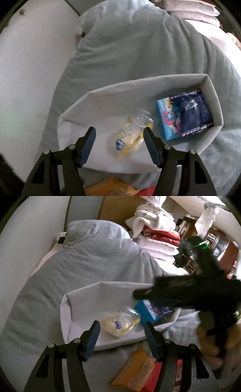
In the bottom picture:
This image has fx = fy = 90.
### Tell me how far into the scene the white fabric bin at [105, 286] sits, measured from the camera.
22.8 centimetres

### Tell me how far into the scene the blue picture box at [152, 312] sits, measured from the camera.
26.8 centimetres

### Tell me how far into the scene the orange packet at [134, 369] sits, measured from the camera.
12.0 centimetres

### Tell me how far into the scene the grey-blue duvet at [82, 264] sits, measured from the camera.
29.7 centimetres

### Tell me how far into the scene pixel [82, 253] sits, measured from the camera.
30.8 centimetres

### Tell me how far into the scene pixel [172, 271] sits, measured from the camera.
82.9 centimetres

